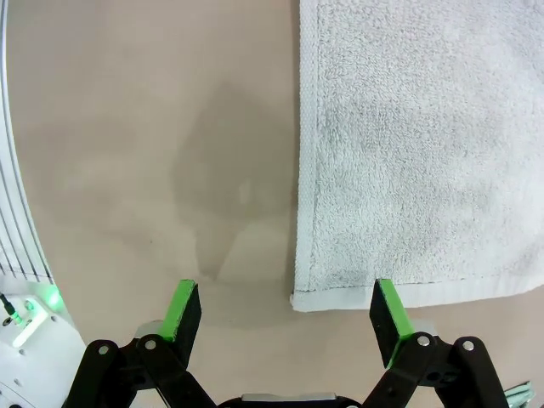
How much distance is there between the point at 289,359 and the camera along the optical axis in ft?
0.607

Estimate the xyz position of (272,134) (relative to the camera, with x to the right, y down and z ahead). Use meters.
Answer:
(0.000, -0.032, 0.127)

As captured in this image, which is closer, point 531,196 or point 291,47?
point 291,47

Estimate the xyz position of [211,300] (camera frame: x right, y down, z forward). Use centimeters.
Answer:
(-3.5, 5.0, 16.5)

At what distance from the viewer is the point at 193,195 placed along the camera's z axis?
139 mm

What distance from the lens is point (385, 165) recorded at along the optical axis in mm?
131

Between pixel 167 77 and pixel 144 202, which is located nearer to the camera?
pixel 167 77

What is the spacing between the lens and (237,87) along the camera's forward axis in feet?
0.389

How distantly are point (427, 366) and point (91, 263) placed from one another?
0.174 m

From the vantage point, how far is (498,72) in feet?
0.357

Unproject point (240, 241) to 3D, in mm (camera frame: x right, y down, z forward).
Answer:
(-16, 15, 148)

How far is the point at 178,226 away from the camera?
14.5 cm

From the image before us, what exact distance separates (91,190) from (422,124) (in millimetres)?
162

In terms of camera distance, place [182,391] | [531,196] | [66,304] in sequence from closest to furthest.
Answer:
[182,391] → [531,196] → [66,304]

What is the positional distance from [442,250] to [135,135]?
0.165 m

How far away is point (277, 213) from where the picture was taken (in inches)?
5.58

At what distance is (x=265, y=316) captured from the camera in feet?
0.554

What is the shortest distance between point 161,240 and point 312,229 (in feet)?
0.247

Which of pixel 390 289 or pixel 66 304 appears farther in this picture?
pixel 66 304

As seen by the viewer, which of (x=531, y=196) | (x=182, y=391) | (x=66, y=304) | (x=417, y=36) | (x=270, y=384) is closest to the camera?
(x=182, y=391)

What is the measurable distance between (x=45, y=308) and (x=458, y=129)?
0.503 meters

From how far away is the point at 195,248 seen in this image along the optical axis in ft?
0.493

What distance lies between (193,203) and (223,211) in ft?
0.049
